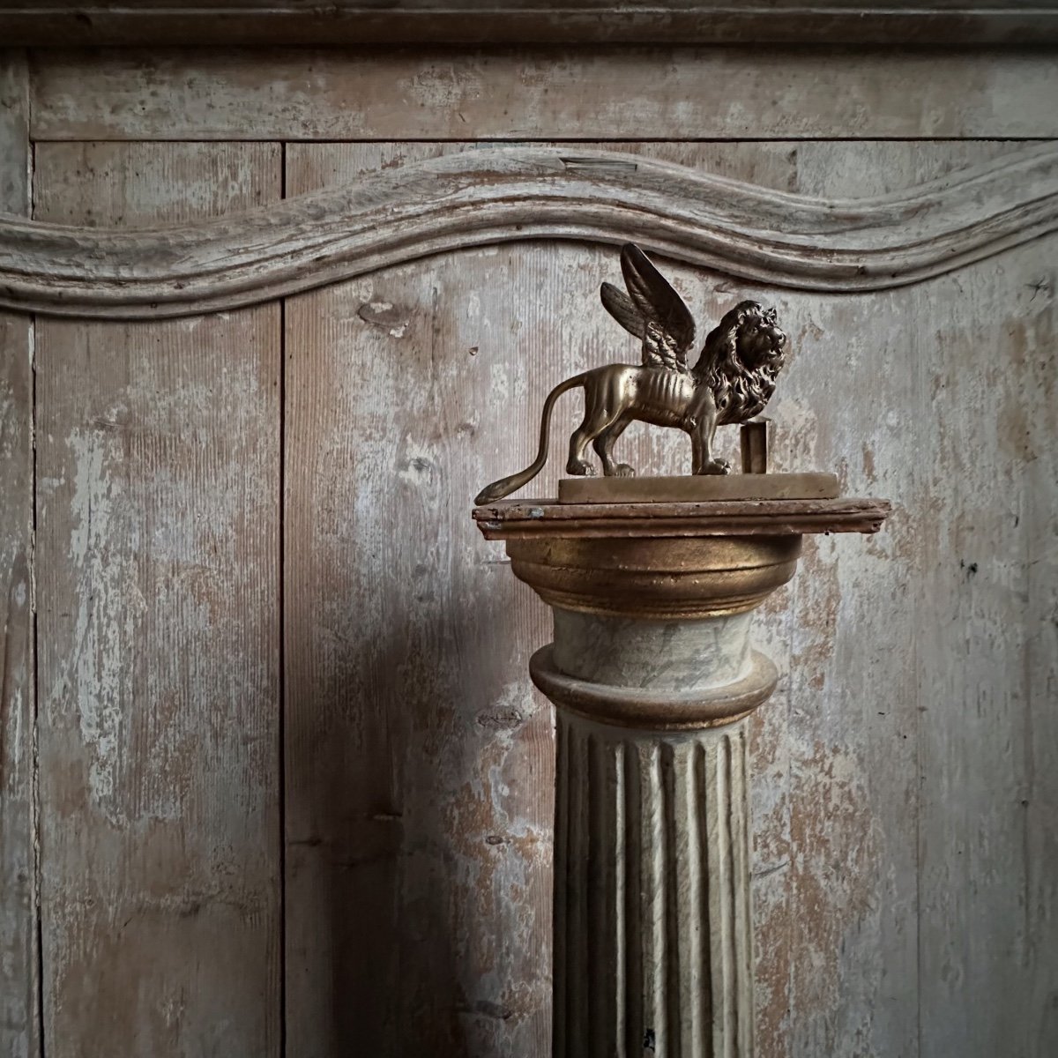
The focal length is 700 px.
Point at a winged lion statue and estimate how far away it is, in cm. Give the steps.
Position in the image: (663, 377)
Edges: (475, 501), (773, 310)
Apparent size = sqrt((773 - 475)^2 + (501 - 310)^2) = 354 px
True size ≈ 25.9 cm
Distance = focal length * true size / apparent size = 700 * 25.9 / 354 = 51.2 cm
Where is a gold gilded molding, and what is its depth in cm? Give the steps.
Position in the image: (655, 572)
Edges: (513, 572), (793, 572)
Apparent size = 793 - 513 = 280 px
True size ≈ 19.3 cm
Distance = focal length * true size / apparent size = 700 * 19.3 / 280 = 48.2 cm
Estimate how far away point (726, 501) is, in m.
0.453
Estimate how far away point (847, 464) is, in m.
0.732
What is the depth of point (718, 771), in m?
0.524
